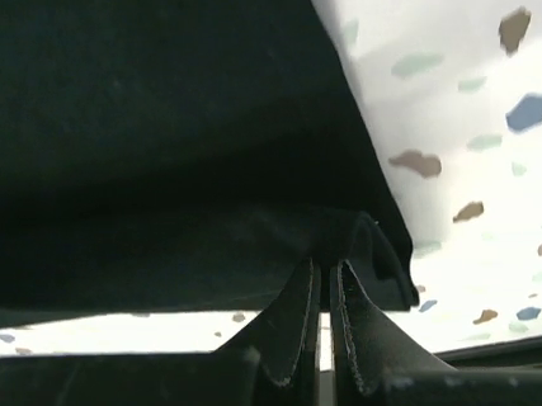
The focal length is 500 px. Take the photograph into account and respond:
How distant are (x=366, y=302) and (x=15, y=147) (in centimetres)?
15.3

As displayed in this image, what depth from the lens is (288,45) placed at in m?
0.144

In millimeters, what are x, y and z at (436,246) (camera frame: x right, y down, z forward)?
(73, 19, 215)

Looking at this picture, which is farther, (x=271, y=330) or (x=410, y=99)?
(x=410, y=99)

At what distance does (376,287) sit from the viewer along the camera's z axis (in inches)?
8.46

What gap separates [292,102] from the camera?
160 mm

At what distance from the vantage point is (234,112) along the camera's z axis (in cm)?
16.7

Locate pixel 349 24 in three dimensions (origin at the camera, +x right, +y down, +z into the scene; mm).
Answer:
(22, -50, 137)

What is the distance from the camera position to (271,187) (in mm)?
191

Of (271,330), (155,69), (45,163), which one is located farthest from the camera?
(45,163)

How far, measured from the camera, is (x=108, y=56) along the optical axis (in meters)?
0.158

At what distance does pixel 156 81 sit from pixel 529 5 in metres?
0.111

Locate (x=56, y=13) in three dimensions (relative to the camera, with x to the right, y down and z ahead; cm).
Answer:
(-6.0, -5.4, 14.9)

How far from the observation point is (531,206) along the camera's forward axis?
18.4 cm

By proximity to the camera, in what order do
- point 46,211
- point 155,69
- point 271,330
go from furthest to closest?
point 46,211
point 155,69
point 271,330

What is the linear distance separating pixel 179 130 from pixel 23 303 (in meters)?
0.127

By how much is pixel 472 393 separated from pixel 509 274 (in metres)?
0.218

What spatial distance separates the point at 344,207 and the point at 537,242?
87 millimetres

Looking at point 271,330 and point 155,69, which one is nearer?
point 271,330

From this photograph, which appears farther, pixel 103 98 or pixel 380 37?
pixel 103 98

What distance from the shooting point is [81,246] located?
0.226m

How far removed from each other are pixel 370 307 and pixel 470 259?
0.453 ft

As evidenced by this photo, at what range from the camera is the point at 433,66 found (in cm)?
14.3
